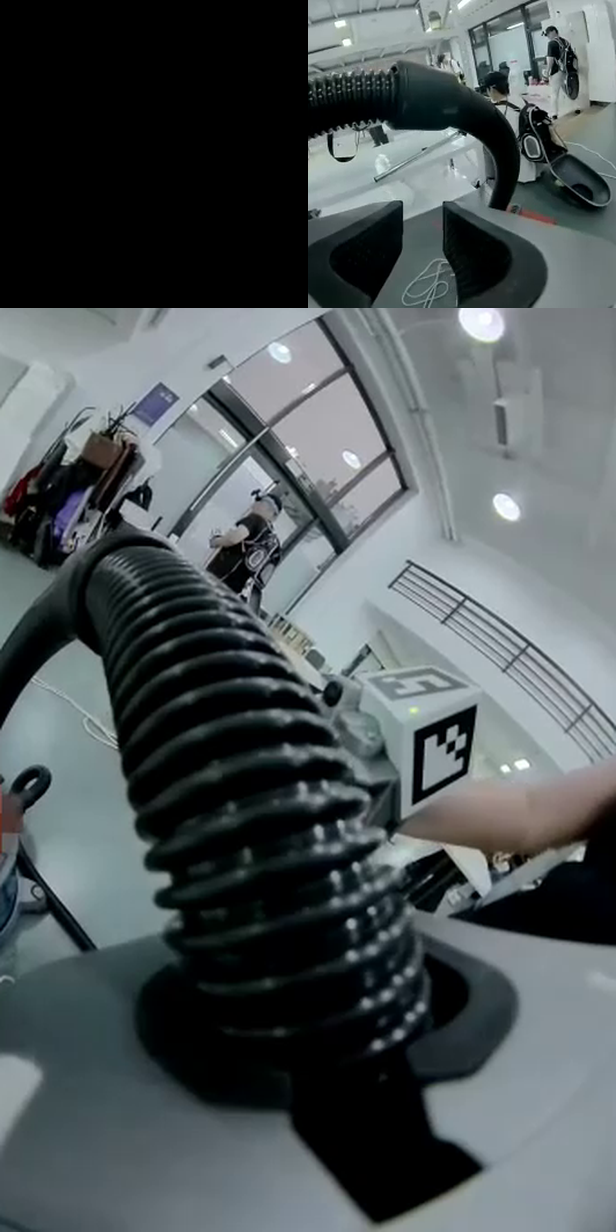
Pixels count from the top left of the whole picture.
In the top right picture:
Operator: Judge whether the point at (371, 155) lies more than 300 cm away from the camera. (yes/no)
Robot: no
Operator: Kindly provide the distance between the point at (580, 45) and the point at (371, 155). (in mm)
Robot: about 3864 mm
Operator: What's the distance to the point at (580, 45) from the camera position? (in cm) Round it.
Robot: about 271 cm
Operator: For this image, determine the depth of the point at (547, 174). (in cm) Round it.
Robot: about 145 cm
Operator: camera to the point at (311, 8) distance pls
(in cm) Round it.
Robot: about 67 cm
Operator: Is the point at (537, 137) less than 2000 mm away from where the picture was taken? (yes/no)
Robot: yes
